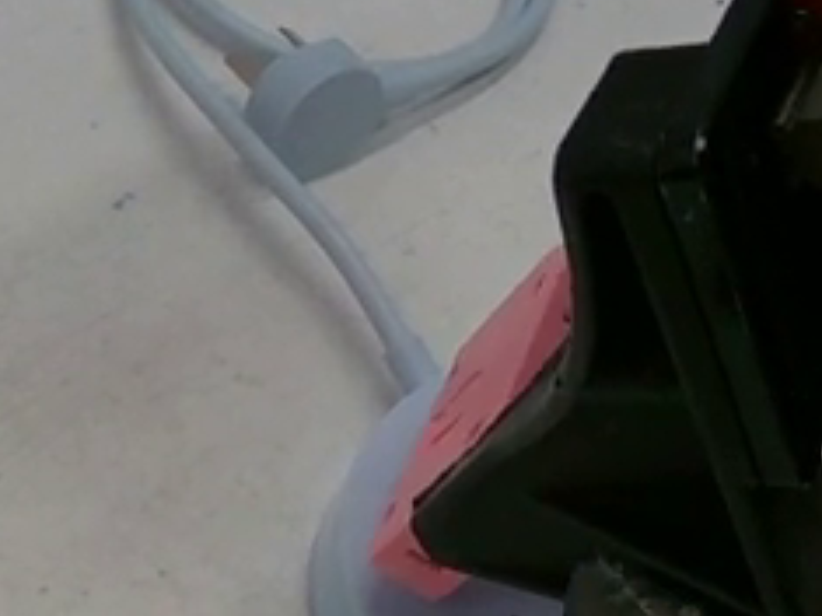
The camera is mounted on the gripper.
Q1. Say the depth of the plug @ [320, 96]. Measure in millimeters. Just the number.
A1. 356

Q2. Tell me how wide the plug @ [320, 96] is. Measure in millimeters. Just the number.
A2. 32

